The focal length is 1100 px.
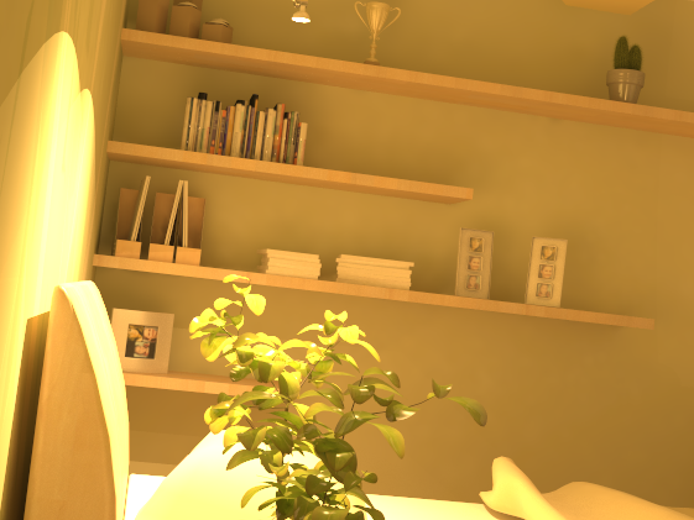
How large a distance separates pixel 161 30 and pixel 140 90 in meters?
0.31

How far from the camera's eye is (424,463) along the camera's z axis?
4304 millimetres

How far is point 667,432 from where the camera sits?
448 cm

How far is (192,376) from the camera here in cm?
400

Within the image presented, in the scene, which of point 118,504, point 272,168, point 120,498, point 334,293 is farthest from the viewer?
point 334,293

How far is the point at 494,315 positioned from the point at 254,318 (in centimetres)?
95

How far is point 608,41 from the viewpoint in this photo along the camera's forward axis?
446 centimetres

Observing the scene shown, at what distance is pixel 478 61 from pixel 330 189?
0.79 m

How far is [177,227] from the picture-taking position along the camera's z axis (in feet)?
13.6

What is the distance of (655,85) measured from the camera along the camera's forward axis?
449cm

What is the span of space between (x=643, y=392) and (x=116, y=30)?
2508mm

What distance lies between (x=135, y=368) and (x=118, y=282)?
0.39 metres

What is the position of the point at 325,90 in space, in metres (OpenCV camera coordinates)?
(-0.08, -0.66, 4.25)

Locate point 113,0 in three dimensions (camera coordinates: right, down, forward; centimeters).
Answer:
(-68, -76, 317)

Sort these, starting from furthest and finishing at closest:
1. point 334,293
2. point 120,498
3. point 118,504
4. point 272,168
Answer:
point 334,293
point 272,168
point 120,498
point 118,504

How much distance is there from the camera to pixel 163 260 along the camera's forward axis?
3.86m

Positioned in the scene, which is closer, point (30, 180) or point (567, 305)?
point (30, 180)

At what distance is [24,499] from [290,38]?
240 cm

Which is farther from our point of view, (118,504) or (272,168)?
(272,168)

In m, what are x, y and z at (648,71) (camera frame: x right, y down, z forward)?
(1.23, -0.77, 4.49)

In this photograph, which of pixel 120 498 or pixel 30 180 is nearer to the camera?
pixel 30 180

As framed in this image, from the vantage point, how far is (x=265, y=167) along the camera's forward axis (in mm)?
3905

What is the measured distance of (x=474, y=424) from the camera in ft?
14.2
